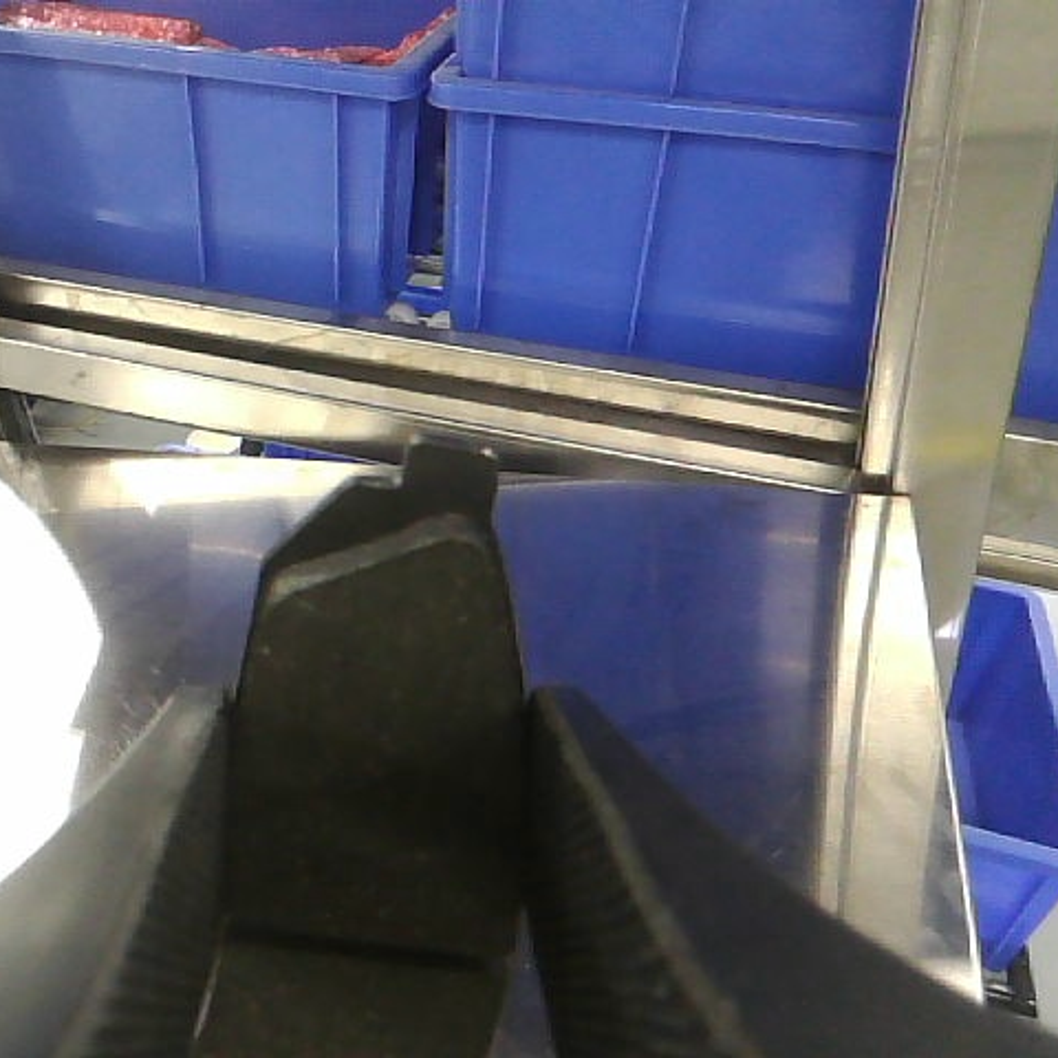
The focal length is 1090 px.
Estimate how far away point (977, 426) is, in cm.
55.9
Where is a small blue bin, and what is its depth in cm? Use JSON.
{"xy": [190, 166], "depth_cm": 72.5}
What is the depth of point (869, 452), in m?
0.591
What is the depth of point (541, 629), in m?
0.541
